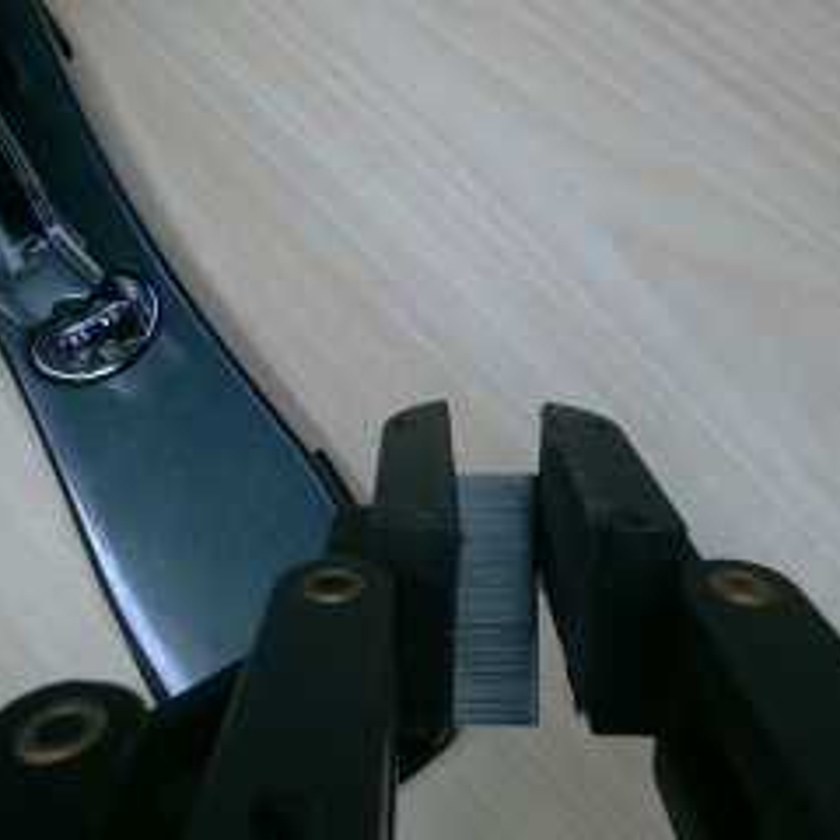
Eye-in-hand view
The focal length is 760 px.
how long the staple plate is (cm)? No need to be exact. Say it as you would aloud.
three centimetres

